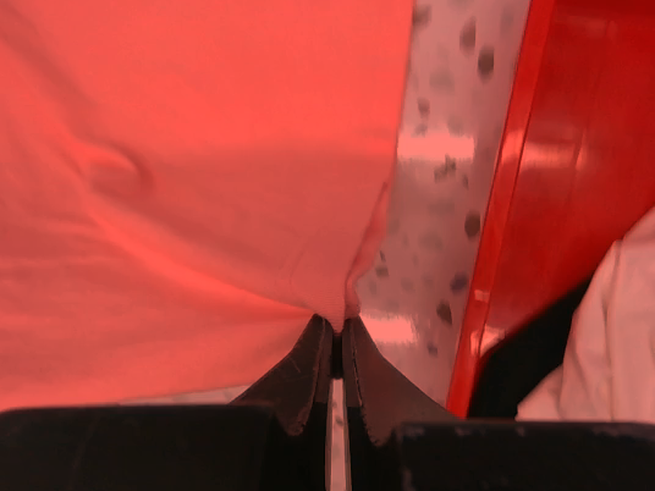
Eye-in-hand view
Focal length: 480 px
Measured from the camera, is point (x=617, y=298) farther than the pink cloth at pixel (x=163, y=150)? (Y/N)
Y
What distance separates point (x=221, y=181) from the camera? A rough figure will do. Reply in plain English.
Seen from the camera, point (x=221, y=181) lies at a depth of 205 mm.
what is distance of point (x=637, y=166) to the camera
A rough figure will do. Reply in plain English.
Relative to the camera, point (x=637, y=166) sits at a depth of 334 mm.
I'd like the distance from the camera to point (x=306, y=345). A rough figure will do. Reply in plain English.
Measured from the camera, point (x=306, y=345) is 113 mm away.
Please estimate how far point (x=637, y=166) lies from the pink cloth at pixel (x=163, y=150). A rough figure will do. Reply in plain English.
From point (x=637, y=166) to the pink cloth at pixel (x=163, y=150) it is 316 mm.
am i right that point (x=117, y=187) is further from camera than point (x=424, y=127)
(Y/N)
N
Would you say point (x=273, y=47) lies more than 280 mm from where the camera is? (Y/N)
N
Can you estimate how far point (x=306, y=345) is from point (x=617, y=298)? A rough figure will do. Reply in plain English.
Straight-line distance, point (x=617, y=298) to point (x=306, y=345): 271 mm.
